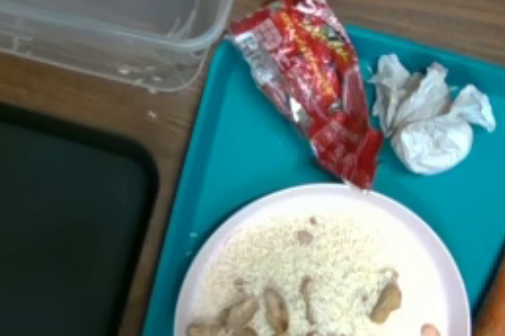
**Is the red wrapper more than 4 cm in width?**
yes

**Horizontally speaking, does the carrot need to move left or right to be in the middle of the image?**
left

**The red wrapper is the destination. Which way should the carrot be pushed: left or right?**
left

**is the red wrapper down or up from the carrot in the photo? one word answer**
up

